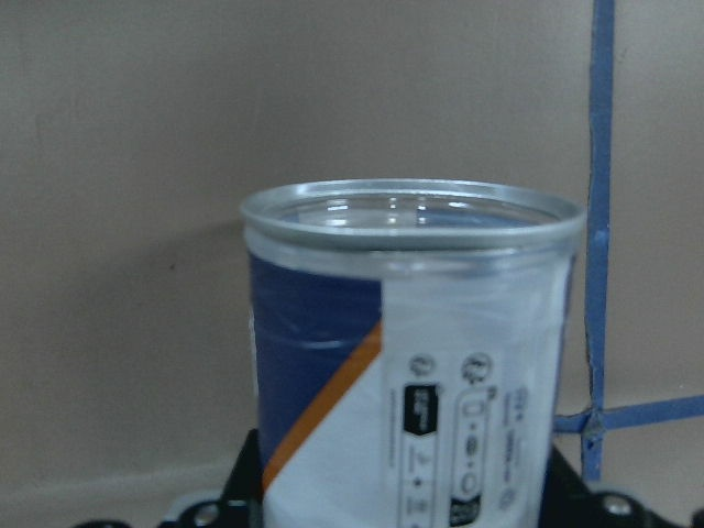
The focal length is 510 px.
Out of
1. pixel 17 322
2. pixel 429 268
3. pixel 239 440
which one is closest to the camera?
pixel 429 268

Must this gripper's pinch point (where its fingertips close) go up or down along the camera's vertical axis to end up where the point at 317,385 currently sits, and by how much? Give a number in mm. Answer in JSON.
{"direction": "up", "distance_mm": 34}

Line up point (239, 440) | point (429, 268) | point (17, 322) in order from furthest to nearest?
point (239, 440) → point (17, 322) → point (429, 268)

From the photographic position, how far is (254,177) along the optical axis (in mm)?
171

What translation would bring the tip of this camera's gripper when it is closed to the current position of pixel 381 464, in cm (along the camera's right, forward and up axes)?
(-0.6, -5.4, 1.8)

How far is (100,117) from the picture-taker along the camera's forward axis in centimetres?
15.8

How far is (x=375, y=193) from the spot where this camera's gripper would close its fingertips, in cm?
8.6

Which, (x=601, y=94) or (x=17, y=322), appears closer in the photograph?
(x=17, y=322)

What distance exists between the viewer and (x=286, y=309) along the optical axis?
110 millimetres

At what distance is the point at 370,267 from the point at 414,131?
0.308ft

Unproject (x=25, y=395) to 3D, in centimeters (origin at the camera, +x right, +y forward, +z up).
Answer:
(-10.8, 16.4, -4.4)

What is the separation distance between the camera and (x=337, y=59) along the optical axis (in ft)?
0.563

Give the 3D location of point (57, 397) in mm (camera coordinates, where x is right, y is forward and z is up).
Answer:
(-99, 167, -45)

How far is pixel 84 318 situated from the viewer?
0.165 metres

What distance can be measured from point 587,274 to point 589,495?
0.114 m

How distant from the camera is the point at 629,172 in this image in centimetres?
20.2

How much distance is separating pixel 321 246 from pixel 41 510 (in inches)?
5.80

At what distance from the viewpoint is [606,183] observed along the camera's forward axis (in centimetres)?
20.1

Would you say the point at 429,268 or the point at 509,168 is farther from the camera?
the point at 509,168

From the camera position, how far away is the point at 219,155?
0.550 feet

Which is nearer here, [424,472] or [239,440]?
[424,472]

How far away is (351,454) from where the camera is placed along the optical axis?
107 mm

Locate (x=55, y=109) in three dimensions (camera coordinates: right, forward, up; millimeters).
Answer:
(-93, 155, 46)

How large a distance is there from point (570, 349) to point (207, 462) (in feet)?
0.484

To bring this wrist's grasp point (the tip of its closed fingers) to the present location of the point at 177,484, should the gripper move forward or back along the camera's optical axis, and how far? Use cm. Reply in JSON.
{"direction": "forward", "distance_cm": 2.0}

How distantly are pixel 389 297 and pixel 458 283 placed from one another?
15mm

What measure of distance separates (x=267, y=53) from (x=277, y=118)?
0.068 ft
